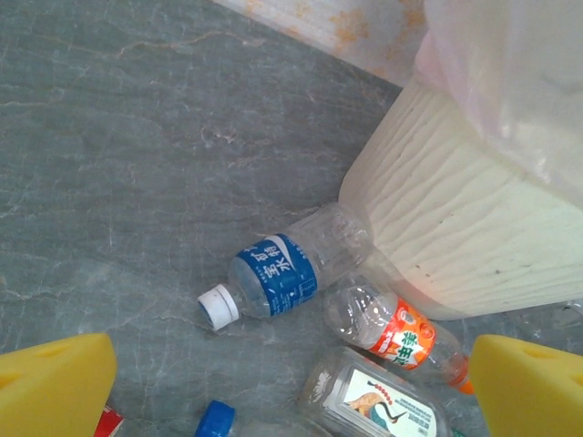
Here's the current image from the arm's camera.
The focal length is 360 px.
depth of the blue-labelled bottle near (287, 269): 284 mm
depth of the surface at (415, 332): 296 mm
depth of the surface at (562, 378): 68 mm
